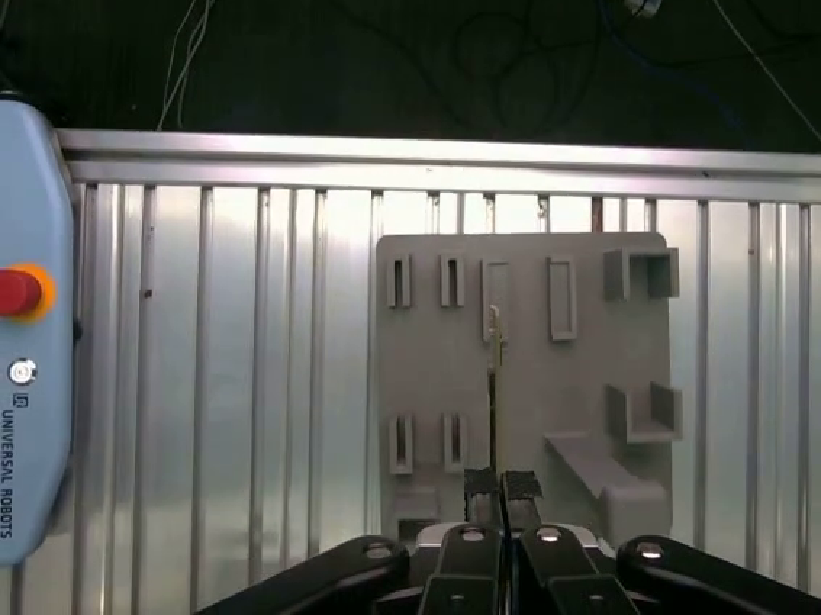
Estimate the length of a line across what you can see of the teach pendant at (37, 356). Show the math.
True size ≈ 27.9 cm
Endpoints: (37, 112), (37, 547)
Size in pixels = 547 - 112 = 435 px
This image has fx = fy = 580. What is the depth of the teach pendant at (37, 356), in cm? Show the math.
Depth = focal length × true size / size in pixels = 580 × 27.9 / 435 = 37.2 cm
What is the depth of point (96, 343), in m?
0.394
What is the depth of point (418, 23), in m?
1.246
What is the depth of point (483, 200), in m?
0.418
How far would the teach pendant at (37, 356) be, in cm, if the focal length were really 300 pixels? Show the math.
Depth = focal length × true size / size in pixels = 300 × 27.9 / 435 = 19.2 cm
